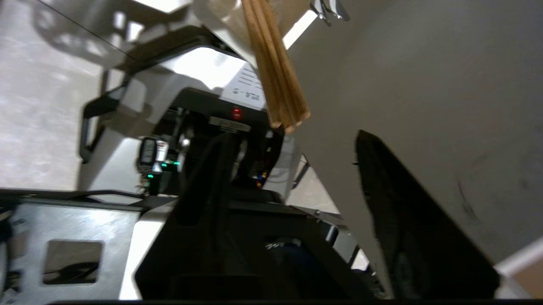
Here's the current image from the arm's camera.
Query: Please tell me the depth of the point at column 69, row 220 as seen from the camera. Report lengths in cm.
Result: About 28.6 cm.
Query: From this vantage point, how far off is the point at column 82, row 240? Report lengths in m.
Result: Estimated at 0.295 m.
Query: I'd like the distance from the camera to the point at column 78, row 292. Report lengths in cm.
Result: Maybe 30.7 cm.
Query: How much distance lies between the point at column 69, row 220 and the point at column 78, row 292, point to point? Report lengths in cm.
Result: Close to 8.9 cm.
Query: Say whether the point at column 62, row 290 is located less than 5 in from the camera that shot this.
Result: No
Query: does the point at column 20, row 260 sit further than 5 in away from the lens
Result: Yes
